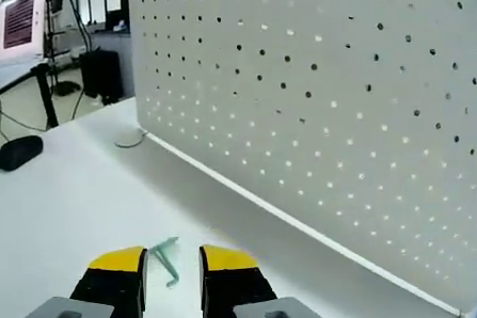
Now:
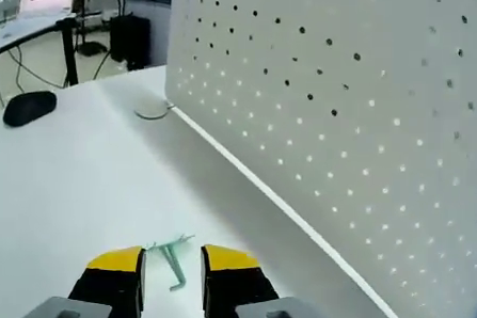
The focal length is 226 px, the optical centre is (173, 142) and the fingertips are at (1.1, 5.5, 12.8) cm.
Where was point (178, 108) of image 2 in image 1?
[153, 134]
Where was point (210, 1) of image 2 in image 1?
[164, 36]
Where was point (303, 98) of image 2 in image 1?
[273, 113]
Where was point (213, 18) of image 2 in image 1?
[169, 50]
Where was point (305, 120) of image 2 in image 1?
[278, 131]
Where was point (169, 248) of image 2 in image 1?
[162, 253]
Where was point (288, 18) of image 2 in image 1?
[246, 43]
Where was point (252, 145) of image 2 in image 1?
[233, 161]
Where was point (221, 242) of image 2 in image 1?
[218, 244]
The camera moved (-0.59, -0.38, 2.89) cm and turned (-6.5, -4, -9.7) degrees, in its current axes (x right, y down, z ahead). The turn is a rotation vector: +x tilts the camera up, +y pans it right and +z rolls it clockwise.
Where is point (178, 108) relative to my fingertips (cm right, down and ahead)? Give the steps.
Same point in image 1: (153, 134)
Lens distortion: small
Without the rotation = (153, 134) rotated by (6.5, 4, 9.7) degrees = (172, 106)
Shift in x = 172 − 178 = -6 px, too small to triangulate
Depth by eye ≈ 34.4 cm
Right of the camera = (x − centre x) × depth / focal length = (178 − 173) × 34.4 / 226 = 0.8 cm
Down from the camera = (y − centre y) × depth / focal length = (108 − 142) × 34.4 / 226 = -5.2 cm
Offset = (right, down, depth) − fingertips = (0.8, -5.2, 34.4) − (1.1, 5.5, 12.8) = (-0.3, -10.7, 21.6) cm
Between the fingers? no
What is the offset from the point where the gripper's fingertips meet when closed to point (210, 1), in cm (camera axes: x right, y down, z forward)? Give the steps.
Same point in image 1: (164, 36)
Lens distortion: too large to triangulate
Depth by eye ≈ 21.6 cm
Right of the camera ≈ 4.2 cm
Down from the camera ≈ -15.8 cm
Offset = (right, down, depth) − fingertips = (4.2, -15.8, 21.6) − (1.1, 5.5, 12.8) = (3.1, -21.3, 8.8) cm
Between the fingers? no
